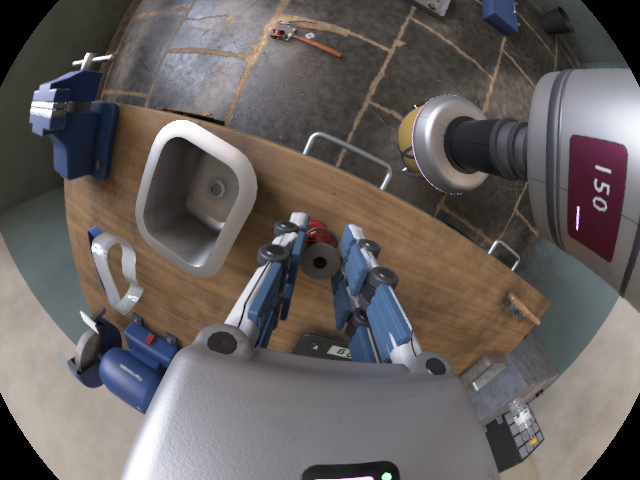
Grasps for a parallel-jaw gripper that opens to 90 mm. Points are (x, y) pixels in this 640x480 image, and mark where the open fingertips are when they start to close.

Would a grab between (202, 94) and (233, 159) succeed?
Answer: No

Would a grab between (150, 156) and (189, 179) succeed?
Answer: Yes

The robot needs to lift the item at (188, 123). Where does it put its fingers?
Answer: [[221, 214], [260, 226]]

